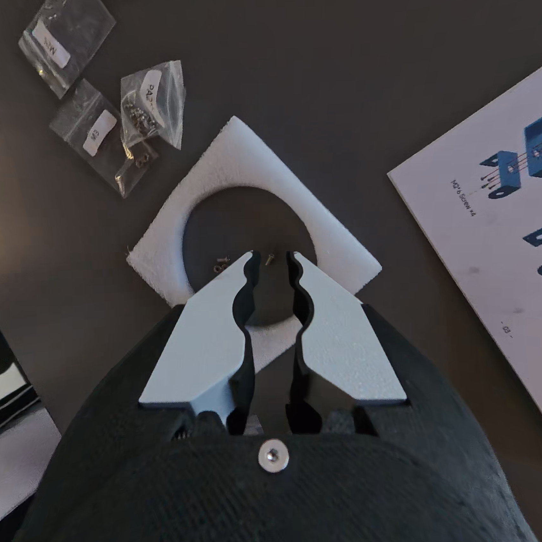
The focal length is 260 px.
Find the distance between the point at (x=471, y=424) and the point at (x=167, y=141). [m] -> Somewhere around 0.187m.
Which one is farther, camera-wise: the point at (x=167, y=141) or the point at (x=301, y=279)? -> I'd go with the point at (x=167, y=141).
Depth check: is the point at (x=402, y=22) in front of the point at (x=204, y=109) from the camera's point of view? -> yes
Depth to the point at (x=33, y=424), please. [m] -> 0.526m from the camera.
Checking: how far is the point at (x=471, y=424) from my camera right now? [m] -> I'd estimate 0.057m.
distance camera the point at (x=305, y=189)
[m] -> Looks like 0.140m.
